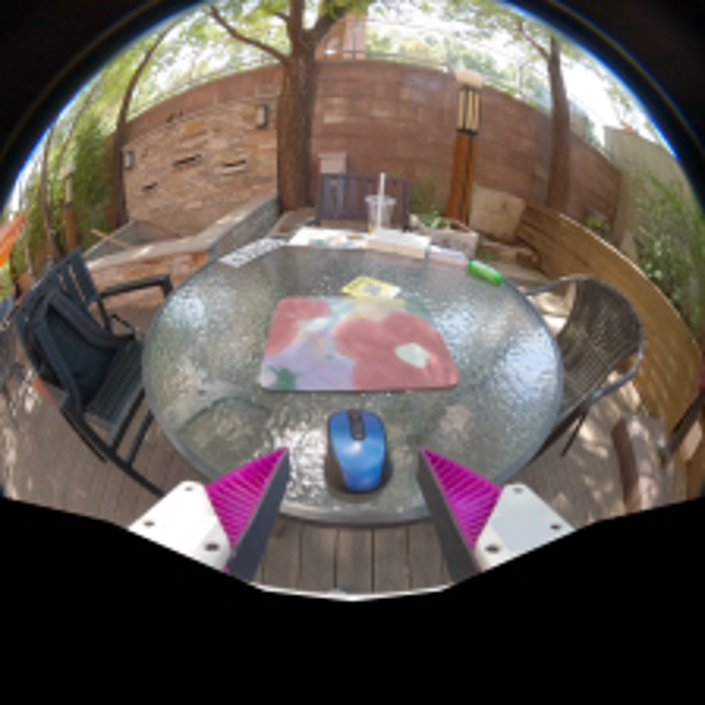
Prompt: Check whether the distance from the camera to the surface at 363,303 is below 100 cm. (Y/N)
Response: Y.

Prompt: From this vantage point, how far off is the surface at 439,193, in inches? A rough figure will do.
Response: 120 in.

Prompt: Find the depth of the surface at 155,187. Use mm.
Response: 2598 mm.

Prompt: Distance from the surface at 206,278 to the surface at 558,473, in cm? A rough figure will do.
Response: 154 cm.

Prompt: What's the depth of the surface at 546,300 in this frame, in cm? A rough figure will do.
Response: 220 cm.

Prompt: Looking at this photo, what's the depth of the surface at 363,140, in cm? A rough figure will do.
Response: 265 cm.

